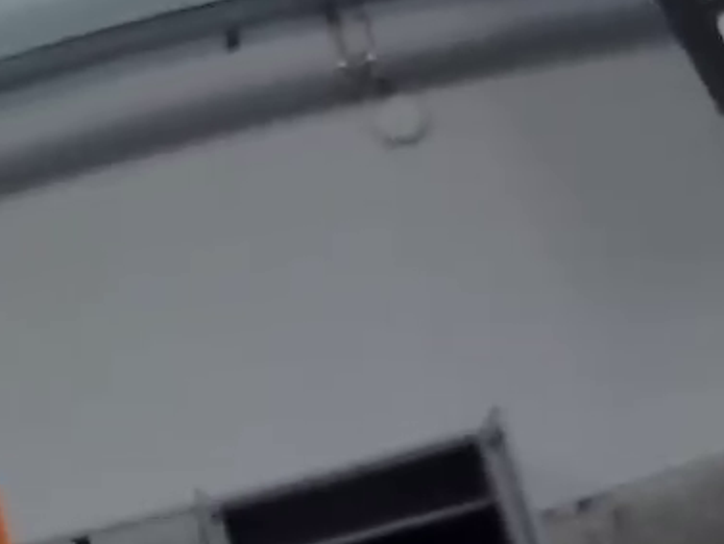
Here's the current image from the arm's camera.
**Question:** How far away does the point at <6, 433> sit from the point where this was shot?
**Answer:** 388.7 cm

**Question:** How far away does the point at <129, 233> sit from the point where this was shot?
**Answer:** 425.4 cm

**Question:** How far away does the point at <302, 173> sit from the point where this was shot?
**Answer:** 438.6 cm

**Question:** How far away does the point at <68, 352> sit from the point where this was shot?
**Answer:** 403.3 cm

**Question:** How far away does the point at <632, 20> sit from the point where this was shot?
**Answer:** 472.4 cm

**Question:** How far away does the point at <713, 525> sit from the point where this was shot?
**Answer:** 394.2 cm

